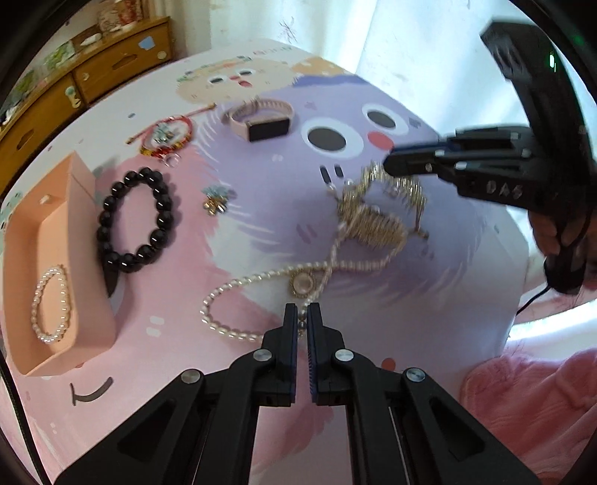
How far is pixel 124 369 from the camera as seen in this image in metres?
0.12

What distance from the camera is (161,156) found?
0.18 metres

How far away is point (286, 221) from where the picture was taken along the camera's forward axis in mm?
174

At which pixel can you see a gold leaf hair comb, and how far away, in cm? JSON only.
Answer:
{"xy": [377, 220], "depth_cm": 16.1}

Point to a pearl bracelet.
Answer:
(50, 302)

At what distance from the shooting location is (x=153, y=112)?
8.24 inches

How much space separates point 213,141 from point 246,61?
0.23 metres

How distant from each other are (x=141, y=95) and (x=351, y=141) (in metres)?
0.32

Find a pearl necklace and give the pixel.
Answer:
[236,283]

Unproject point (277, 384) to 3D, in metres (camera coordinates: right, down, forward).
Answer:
(-0.007, 0.043, 0.066)

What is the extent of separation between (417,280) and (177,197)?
21.1 cm

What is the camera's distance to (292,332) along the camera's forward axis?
0.09 meters

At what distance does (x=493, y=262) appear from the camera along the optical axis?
19.5cm

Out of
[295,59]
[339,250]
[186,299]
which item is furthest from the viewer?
[295,59]

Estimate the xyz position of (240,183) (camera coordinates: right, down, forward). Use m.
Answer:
(-0.047, -0.058, 0.181)

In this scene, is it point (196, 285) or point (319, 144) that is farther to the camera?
point (319, 144)

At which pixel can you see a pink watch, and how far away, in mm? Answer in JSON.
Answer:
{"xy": [261, 121], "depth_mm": 181}

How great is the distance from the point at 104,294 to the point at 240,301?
0.365 feet

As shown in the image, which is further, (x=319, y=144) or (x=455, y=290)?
(x=319, y=144)

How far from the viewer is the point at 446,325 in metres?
0.16

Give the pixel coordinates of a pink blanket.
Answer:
[530,403]

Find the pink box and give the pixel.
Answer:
[49,261]

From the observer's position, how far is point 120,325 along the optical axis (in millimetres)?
127
